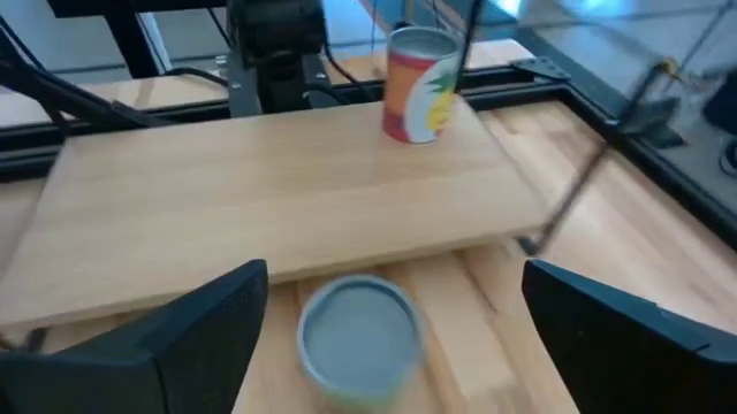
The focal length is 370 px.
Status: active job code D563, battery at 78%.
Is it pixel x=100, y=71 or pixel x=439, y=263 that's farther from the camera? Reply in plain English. Farther: pixel x=100, y=71
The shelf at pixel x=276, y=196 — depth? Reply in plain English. Approximately 29.9cm.
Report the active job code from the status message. The active job code is D563.
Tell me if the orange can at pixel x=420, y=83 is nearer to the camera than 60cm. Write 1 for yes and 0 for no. 1
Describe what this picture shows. A dark two-fingered gripper is over a can on a wooden surface, near a raised wooden board that has a colourful can with a pineapple picture standing on it.
